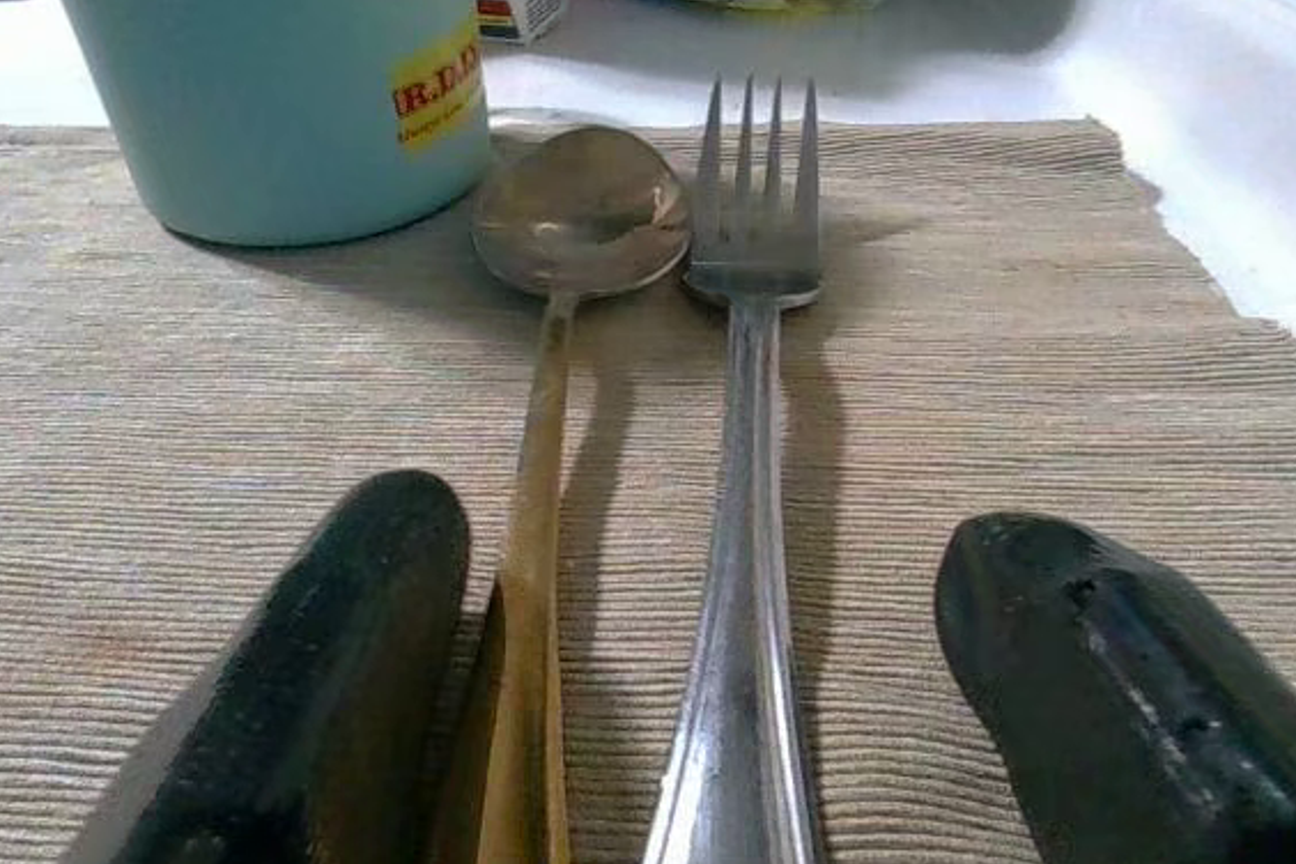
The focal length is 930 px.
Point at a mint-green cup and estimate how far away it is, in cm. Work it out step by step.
Location: (267, 74)
Opposite edges: (97, 93), (486, 93)
Apparent size = 486 - 97 = 389 px
Real size ≈ 6.4 cm
Depth = focal length · real size / apparent size = 930 · 6.4 / 389 = 15.3 cm
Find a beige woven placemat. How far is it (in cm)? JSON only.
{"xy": [175, 442], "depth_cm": 12.3}
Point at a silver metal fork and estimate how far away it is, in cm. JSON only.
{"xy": [745, 626], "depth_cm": 9.6}
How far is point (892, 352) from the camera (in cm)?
13.6
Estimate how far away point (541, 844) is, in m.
0.08
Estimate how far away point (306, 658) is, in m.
0.07
